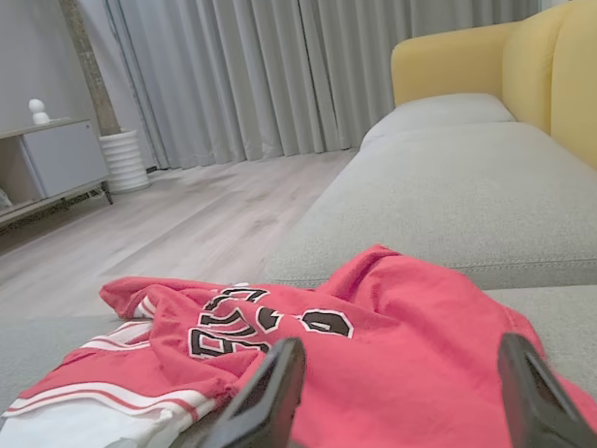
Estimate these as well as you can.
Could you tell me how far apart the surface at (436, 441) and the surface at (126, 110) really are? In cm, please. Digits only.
405.3

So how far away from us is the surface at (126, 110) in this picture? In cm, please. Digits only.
394.8

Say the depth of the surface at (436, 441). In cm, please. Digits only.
20.0

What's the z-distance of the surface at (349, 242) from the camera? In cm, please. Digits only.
64.7

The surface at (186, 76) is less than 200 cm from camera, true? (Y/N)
N

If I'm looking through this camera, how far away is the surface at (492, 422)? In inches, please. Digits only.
7.6

